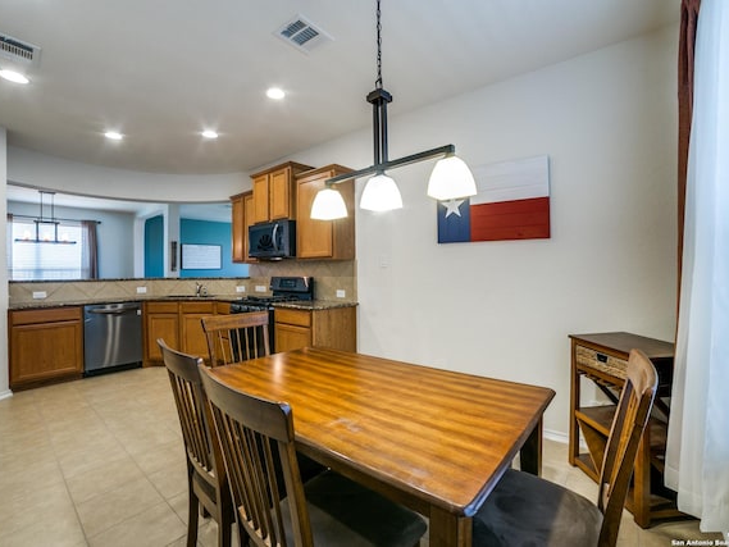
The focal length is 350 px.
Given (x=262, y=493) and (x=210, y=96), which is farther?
(x=210, y=96)

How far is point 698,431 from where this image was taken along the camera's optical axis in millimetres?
1282

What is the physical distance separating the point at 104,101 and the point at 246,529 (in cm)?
343

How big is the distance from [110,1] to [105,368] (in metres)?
3.97

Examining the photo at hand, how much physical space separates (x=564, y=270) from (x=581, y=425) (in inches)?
39.3

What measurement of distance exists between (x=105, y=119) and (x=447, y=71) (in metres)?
3.11

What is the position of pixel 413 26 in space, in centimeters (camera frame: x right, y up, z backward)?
(29, 147, -207)

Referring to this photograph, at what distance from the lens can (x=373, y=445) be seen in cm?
97

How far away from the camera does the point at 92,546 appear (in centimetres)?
160

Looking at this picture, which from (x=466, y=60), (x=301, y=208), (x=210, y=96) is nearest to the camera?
(x=466, y=60)

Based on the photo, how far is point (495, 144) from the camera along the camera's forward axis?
106 inches

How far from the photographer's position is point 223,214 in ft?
27.2

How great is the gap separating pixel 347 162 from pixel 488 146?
1.52 meters

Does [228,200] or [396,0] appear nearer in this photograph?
[396,0]

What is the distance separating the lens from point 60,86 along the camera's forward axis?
8.94 feet

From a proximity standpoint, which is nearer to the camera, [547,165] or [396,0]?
[396,0]

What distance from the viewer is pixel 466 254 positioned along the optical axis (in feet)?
9.25

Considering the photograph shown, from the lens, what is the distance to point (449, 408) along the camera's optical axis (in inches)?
48.3

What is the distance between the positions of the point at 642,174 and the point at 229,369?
2656 millimetres

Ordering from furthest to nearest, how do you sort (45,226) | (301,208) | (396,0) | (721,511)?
(45,226), (301,208), (396,0), (721,511)

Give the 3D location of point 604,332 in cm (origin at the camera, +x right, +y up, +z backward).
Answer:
(158, -39, -225)

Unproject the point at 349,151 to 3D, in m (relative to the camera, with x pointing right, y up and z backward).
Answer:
(-0.16, 1.29, -3.69)

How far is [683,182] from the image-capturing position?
1.67 metres
